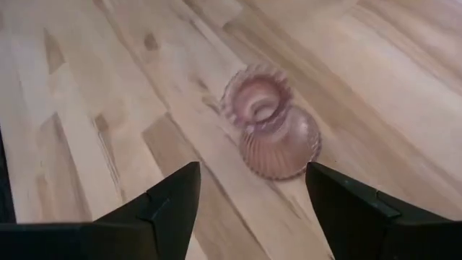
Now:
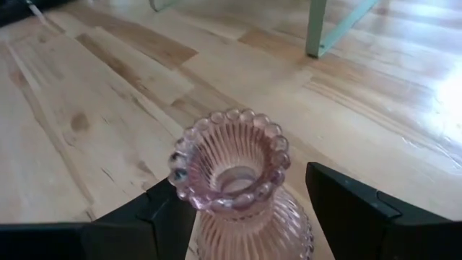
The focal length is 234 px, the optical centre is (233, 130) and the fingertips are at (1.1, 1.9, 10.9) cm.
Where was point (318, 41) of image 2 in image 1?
out of view
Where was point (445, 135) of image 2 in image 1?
out of view
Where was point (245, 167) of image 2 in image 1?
[267, 100]
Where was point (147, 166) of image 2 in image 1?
[204, 83]
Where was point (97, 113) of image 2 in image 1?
[162, 34]
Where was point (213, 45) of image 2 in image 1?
out of view
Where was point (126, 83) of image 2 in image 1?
[183, 4]
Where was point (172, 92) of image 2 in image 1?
[222, 13]
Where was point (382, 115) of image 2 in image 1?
[420, 50]
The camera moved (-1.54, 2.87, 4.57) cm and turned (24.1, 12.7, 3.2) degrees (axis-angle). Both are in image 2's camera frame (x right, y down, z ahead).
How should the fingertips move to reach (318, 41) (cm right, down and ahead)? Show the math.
Match in image 1: out of view, so can't triangulate
Estimated depth ≈ 23.3 cm
Right of the camera = (x - centre x) × depth / focal length = (318 - 233) × 23.3 / 234 = 8.5 cm
Down from the camera = (y - centre y) × depth / focal length = (41 - 130) × 23.3 / 234 = -8.9 cm
Offset = (right, down, depth) - fingertips = (8.5, -8.9, 23.3) - (1.1, 1.9, 10.9) = (7.4, -10.8, 12.4) cm
Between the fingers? no
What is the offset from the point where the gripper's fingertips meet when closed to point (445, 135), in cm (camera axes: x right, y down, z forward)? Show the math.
Match in image 1: out of view, so can't triangulate
Estimated depth ≈ 16.9 cm
Right of the camera = (x - centre x) × depth / focal length = (445 - 233) × 16.9 / 234 = 15.3 cm
Down from the camera = (y - centre y) × depth / focal length = (135 - 130) × 16.9 / 234 = 0.4 cm
Offset = (right, down, depth) - fingertips = (15.3, 0.4, 16.9) - (1.1, 1.9, 10.9) = (14.2, -1.5, 6.0) cm
Between the fingers? no
